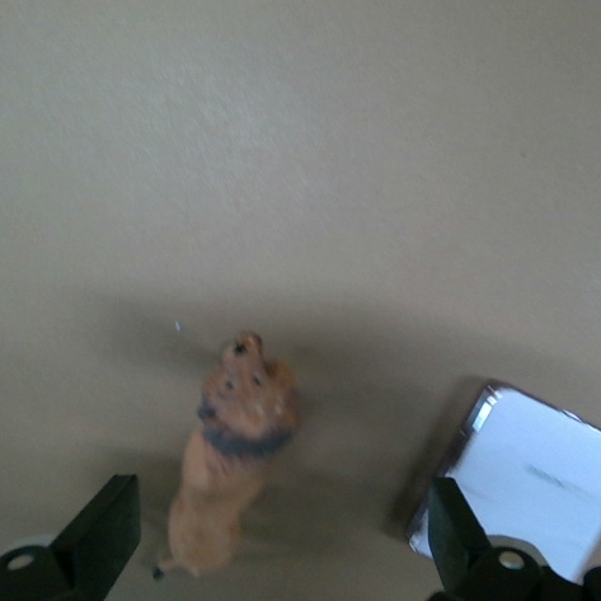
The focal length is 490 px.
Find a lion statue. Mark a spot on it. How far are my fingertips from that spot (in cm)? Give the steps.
Where the fingertips would meet: pixel (285, 487), depth ~ 16.4 cm
Lion statue: pixel (228, 468), depth ~ 18.0 cm
Forward = object depth - fingertip depth = 18.0 - 16.4 = 1.6 cm
Right of the fingertips ~ -2.2 cm
Down from the fingertips ~ -0.1 cm
Straight-line distance = sqrt(forward**2 + right**2 + down**2) = sqrt(1.6**2 + (-2.2)**2 + (-0.1)**2) = 2.7 cm
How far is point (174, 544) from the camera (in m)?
0.195
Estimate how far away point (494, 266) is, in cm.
22.2
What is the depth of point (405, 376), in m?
0.226
